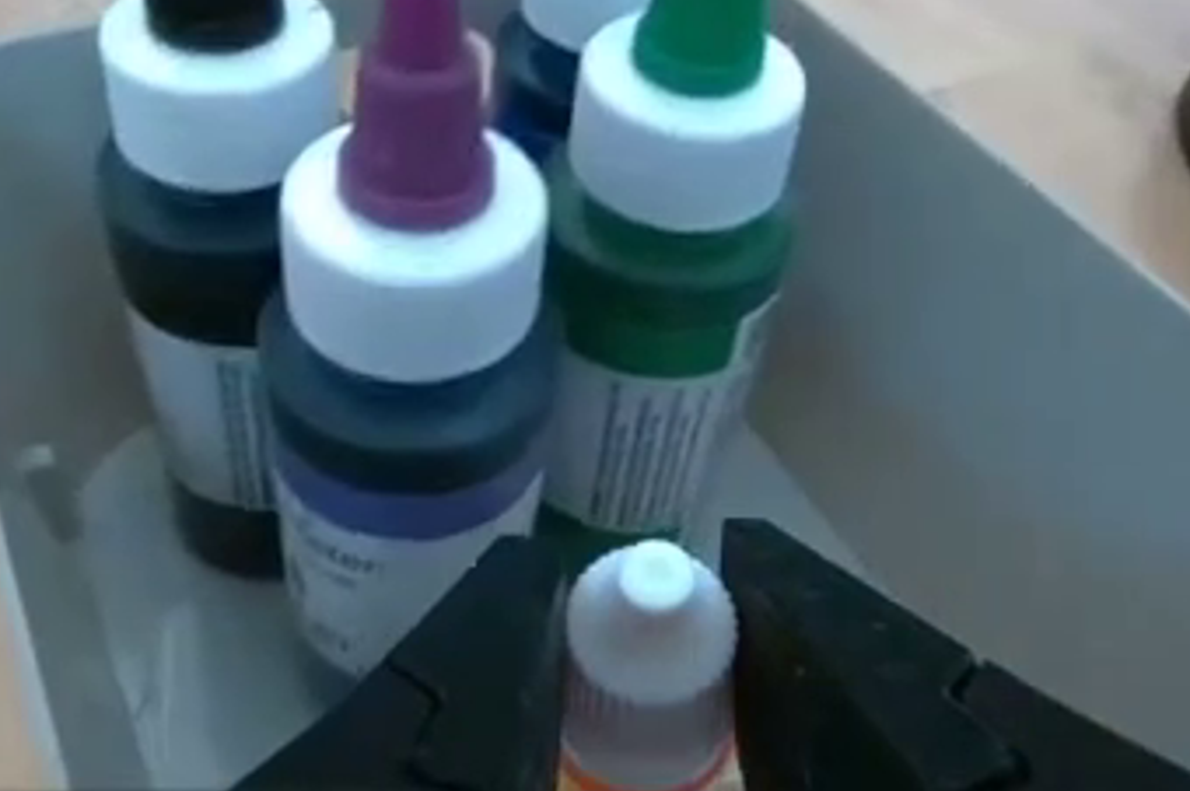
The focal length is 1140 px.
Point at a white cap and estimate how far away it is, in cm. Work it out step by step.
Pixel: (677, 155)
Opposite edges: (577, 109), (794, 148)
Span in the image = sqrt((794 - 577)**2 + (148 - 109)**2) = 220 px
Real span ~ 2.6 cm
Depth = focal length * real span / span in the image = 1140 * 2.6 / 220 = 13.5 cm
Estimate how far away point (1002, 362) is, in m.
0.164
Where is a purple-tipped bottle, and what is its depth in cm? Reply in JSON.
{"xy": [404, 323], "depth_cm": 11.6}
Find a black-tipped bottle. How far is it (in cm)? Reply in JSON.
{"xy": [218, 43], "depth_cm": 13.1}
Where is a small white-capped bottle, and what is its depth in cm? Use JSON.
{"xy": [652, 610], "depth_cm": 9.1}
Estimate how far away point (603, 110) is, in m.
0.133
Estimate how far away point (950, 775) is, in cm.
6.1
